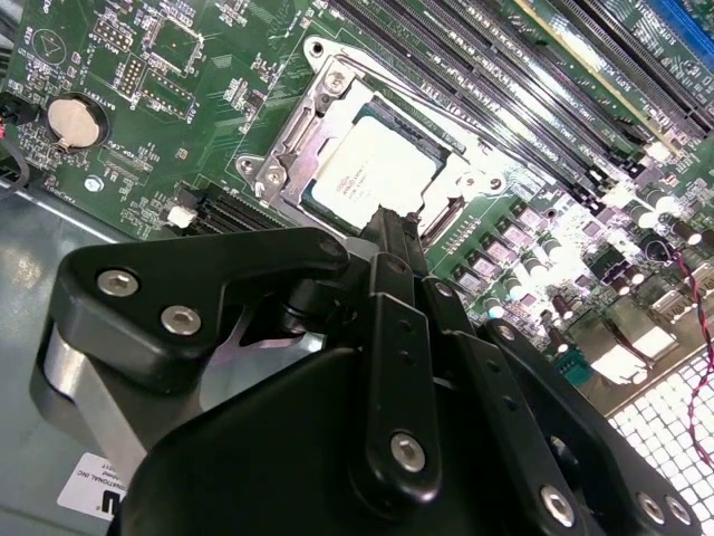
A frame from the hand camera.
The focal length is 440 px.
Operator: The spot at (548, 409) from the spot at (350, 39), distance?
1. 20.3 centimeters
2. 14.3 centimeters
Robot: 2. 14.3 centimeters
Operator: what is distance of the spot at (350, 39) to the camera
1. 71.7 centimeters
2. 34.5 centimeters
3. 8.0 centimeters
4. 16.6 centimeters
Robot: 4. 16.6 centimeters
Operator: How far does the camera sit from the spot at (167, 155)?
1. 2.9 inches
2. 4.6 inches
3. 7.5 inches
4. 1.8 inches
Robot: 3. 7.5 inches
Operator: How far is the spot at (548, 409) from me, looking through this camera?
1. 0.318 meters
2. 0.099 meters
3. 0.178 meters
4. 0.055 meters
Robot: 2. 0.099 meters
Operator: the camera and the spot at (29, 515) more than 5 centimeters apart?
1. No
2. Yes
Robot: 2. Yes
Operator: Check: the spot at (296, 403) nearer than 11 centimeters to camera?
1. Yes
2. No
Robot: 1. Yes
